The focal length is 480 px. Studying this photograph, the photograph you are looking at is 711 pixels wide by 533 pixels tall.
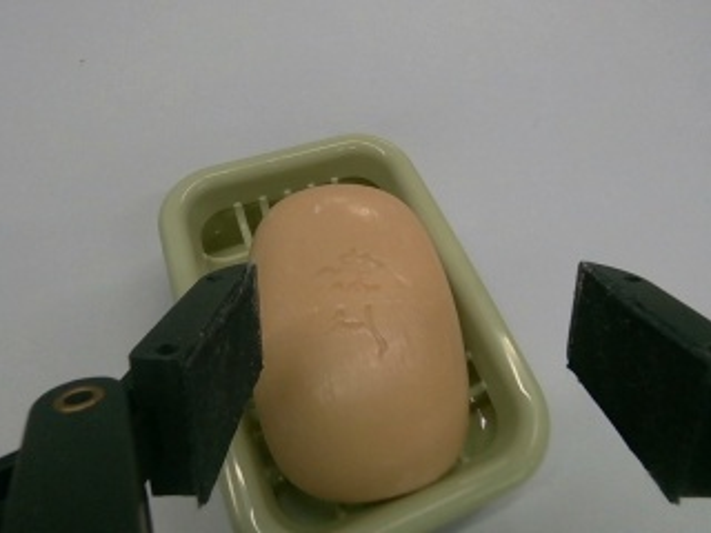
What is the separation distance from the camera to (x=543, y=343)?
167 millimetres

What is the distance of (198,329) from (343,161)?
0.11m

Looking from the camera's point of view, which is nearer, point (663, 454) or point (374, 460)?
point (663, 454)

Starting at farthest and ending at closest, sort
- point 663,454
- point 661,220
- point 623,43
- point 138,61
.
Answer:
point 623,43
point 138,61
point 661,220
point 663,454

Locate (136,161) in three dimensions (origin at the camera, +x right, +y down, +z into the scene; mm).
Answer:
(-88, -43, 195)

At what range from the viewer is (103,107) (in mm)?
208

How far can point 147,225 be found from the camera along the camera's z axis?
180 mm

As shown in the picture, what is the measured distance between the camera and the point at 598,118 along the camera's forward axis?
0.23m

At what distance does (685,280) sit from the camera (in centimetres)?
18.3

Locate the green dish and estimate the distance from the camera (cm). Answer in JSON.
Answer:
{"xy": [498, 371], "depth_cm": 13.1}

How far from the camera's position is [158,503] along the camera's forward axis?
0.423ft

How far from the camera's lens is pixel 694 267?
187 millimetres

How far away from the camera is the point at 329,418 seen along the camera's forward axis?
4.30 inches

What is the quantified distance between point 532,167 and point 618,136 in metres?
0.05

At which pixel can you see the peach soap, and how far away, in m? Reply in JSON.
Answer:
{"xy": [358, 343], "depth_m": 0.114}

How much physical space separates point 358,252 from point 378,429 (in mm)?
45

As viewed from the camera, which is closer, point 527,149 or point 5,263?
point 5,263

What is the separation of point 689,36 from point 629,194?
136 millimetres

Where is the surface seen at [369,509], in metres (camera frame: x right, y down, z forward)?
(0.003, 0.058, 0.114)
